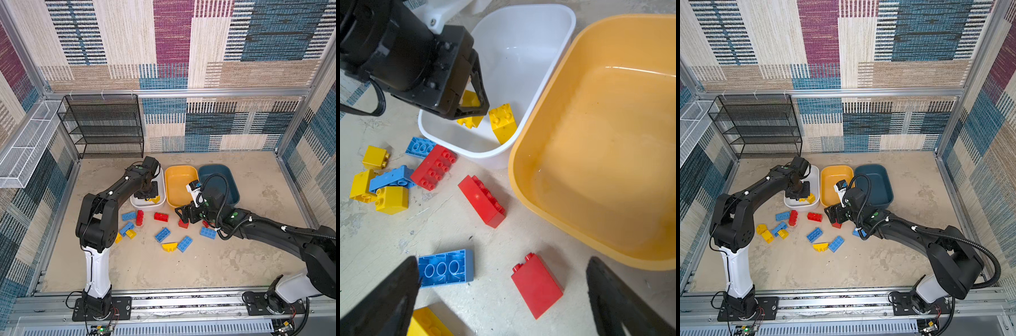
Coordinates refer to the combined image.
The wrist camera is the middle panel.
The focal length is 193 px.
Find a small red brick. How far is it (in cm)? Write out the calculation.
Pixel: (537, 285)
Edges: (520, 294), (552, 273)
Apparent span = √((552 − 520)² + (294 − 273)²) = 38 px
True span ≈ 3.5 cm
Distance = focal length × true span / apparent span = 193 × 3.5 / 38 = 17.8 cm
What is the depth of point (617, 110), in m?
0.251
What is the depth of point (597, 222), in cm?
20.9
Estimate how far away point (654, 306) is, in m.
0.171
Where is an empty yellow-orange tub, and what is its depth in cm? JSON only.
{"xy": [646, 142], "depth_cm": 22.6}
